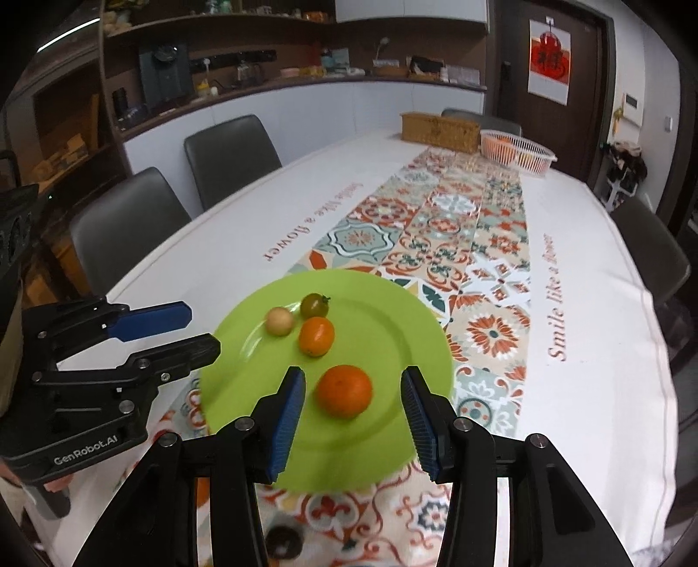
### How much further from the camera does the point at (528, 208) appear to be than the point at (405, 269)? A rough figure will do.
126 millimetres

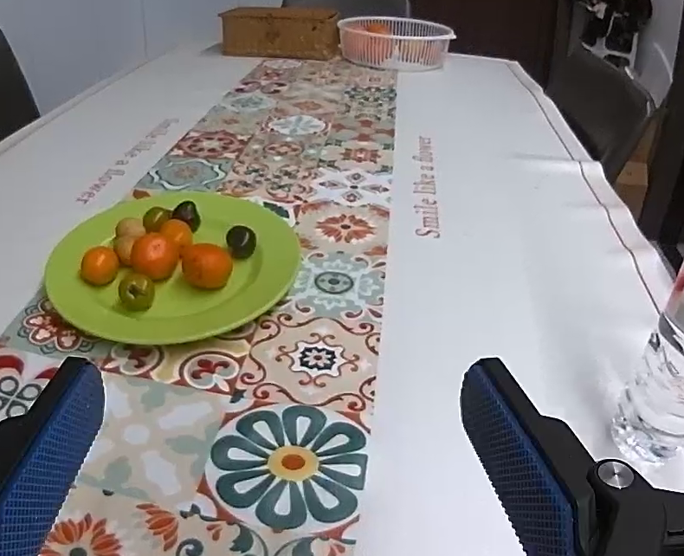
### How much further from the camera does the point at (70, 516) appear to be than the point at (575, 477)? A rough figure will do.
169 millimetres

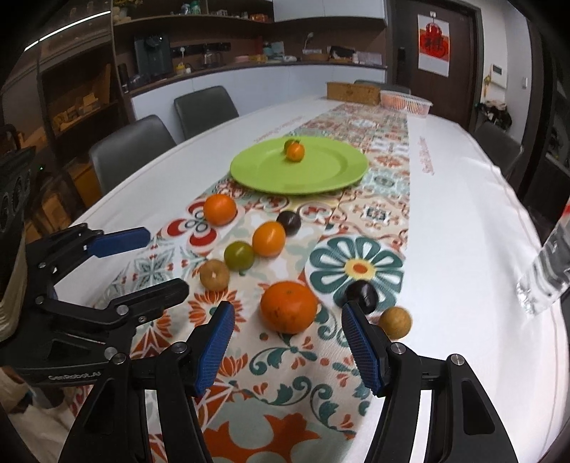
### How much further from the camera does the point at (325, 136) appear to be than the point at (258, 288)? A rough figure will do.
265 millimetres

